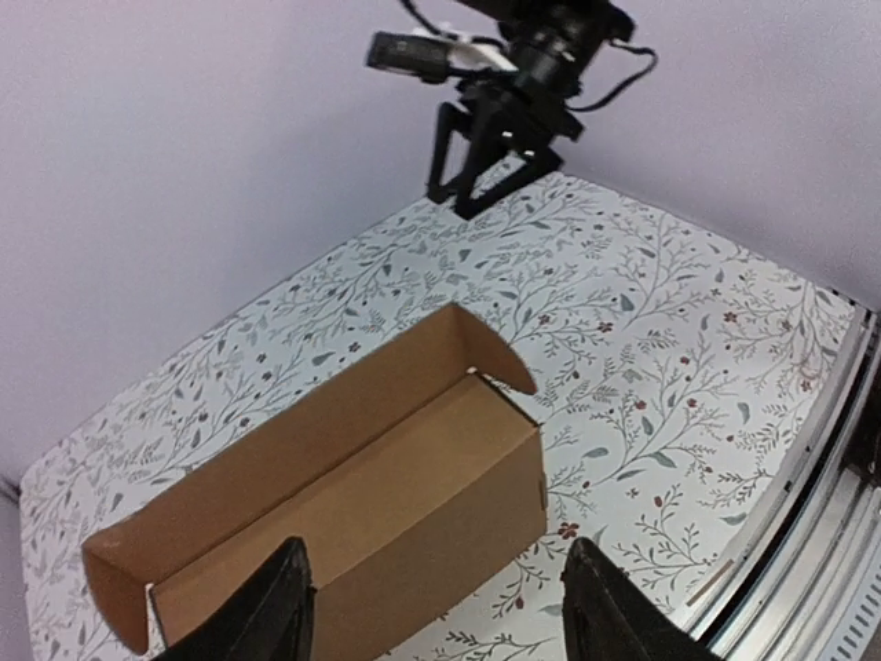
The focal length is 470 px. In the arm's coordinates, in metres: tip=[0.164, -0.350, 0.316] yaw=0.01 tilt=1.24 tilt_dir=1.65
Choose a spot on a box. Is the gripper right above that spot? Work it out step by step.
Box: at (405, 474)
Where the gripper would land: below the picture
Error right in the picture ≈ -0.043 m
Error up in the picture ≈ 0.093 m
Picture right, in the arm's axes = (cos(yaw), sin(yaw)) = (cos(0.01), sin(0.01)) = (1.000, 0.010)
Picture up, in the arm's axes = (-sin(yaw), cos(yaw)) = (-0.010, 1.000)
Move = error right · picture right + error up · picture up = -0.043 · (1.000, 0.010) + 0.093 · (-0.010, 1.000) = (-0.044, 0.093) m
Goal = tip + move = (0.164, -0.350) + (-0.044, 0.093) = (0.120, -0.257) m
Distance to move = √((-0.044)² + 0.093²) = 0.103 m
Lined up (within 0.02 m)? 0.103 ≥ 0.02, so no
